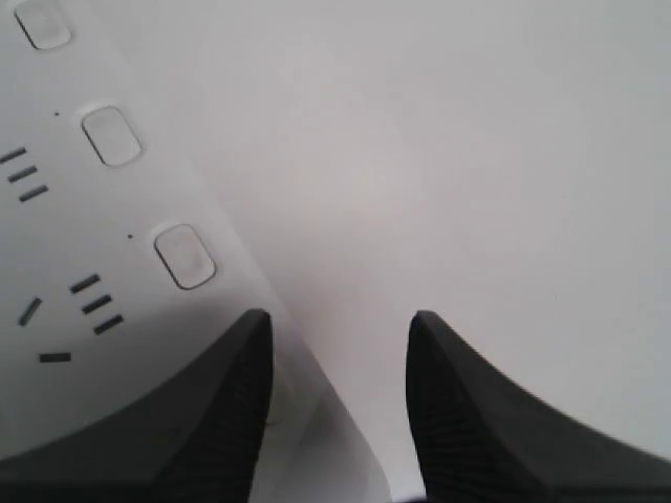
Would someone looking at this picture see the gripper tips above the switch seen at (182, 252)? no
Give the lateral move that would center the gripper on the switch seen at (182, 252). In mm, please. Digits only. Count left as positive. 43
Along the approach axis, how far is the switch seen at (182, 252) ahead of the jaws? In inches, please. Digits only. 1.3
